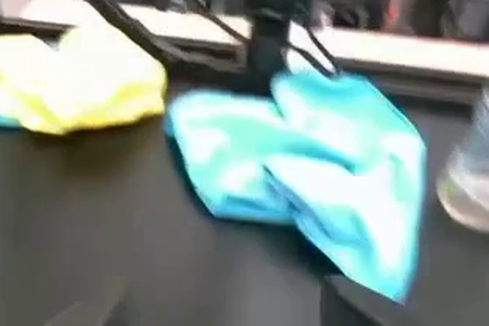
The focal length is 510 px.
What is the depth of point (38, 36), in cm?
67.1
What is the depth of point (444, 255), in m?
0.445
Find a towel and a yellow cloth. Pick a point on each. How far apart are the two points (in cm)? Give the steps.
Towel: pixel (290, 161), depth ≈ 45.2 cm
Yellow cloth: pixel (89, 83), depth ≈ 49.8 cm
Offset in the image plane ≈ 20.5 cm
Depth offset = 49.8 - 45.2 = 4.6 cm
Straight-line distance = √(offset in the image plane² + depth offset²) = √(20.5² + 4.6²) = 21.0 cm
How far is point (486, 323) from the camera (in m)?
0.396
